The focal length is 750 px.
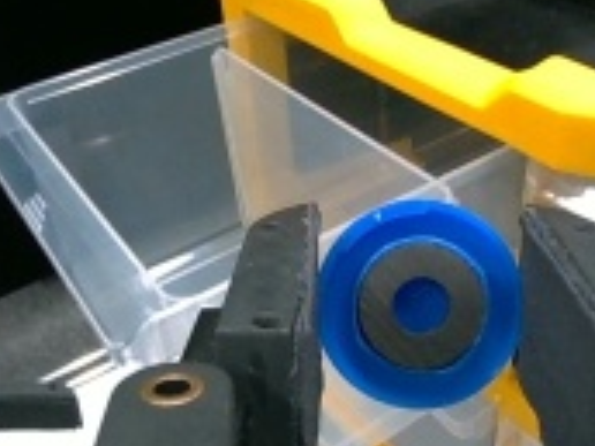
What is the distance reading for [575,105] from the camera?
14.9 cm

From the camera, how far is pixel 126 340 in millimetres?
142

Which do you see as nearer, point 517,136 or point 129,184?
point 517,136

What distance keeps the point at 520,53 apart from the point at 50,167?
120mm

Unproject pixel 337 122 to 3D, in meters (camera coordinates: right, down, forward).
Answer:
(0.011, -0.027, 0.201)

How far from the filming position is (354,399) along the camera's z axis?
0.191 meters

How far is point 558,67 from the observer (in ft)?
0.530

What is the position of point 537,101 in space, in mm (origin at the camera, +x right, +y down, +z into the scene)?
(51, -25, 154)

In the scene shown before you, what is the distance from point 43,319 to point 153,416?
1.619 meters

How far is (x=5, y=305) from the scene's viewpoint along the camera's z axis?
1608 mm

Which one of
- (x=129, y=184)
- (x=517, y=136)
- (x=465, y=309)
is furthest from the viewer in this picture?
(x=129, y=184)

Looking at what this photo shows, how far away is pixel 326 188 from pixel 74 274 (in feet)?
0.275

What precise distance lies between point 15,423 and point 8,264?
121.6 centimetres

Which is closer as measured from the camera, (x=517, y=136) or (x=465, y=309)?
(x=465, y=309)

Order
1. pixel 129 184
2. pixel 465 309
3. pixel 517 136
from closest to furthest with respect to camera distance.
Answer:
pixel 465 309 → pixel 517 136 → pixel 129 184

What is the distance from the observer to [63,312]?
5.227ft

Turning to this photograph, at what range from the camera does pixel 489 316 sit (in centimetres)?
9.2

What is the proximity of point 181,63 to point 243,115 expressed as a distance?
26mm

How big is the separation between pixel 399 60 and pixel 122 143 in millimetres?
101

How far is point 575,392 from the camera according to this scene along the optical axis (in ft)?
0.255

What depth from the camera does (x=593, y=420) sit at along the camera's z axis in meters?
0.074

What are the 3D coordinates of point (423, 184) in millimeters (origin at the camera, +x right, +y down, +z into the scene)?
(30, -9, 177)
